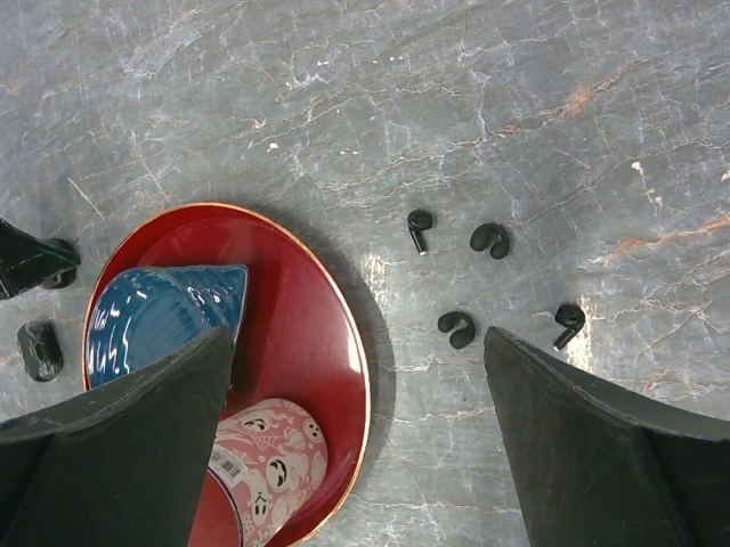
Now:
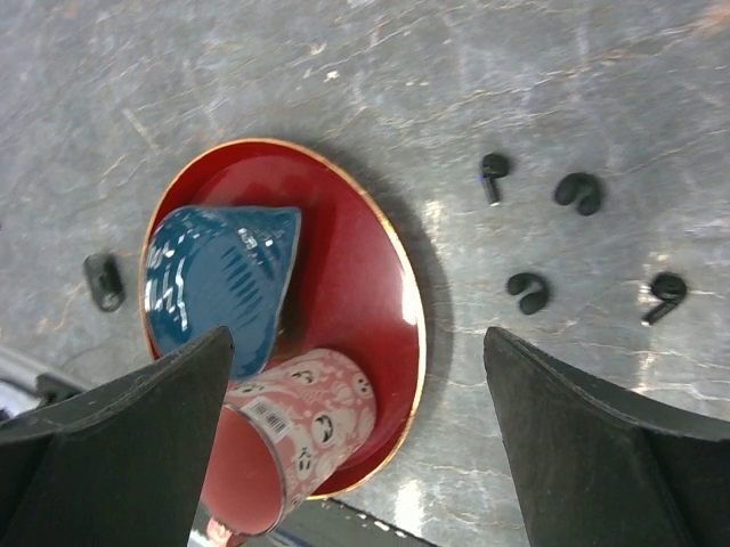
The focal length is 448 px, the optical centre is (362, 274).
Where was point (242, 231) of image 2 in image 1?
[191, 289]
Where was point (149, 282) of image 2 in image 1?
[93, 344]
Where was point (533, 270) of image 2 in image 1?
[460, 309]
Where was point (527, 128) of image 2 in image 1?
[444, 188]
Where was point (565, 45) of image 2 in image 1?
[468, 121]
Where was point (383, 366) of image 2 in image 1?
[332, 410]
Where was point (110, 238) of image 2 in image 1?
[48, 305]
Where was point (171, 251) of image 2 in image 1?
[117, 312]
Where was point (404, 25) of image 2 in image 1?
[335, 104]
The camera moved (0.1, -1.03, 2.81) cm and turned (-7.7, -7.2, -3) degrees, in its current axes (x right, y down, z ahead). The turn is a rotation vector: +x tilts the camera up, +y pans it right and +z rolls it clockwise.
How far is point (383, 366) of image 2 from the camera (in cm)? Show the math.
Same point in image 1: (332, 410)
Lens distortion: small
Without the rotation = (332, 410) rotated by (7.7, 7.2, 3) degrees = (383, 346)
Shift in y = 346 − 366 = -20 px
Pixels from centre = 346 − 274 = 72 px
Depth = (focal length × move down − pixels from centre × move ahead) / shift = (448 × (-1.03) − 72 × 2.81) / (-20) = (-461.44 − 202.32) / (-20) = -663.76 / (-20) = 33.2 cm
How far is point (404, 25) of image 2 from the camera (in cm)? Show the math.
Same point in image 1: (335, 104)
Lens distortion: small
Without the rotation = (335, 104) rotated by (7.7, 7.2, 3) degrees = (403, 31)
Shift in y = 31 − 25 = 6 px, too small to triangulate
Estimated depth ≈ 30.0 cm
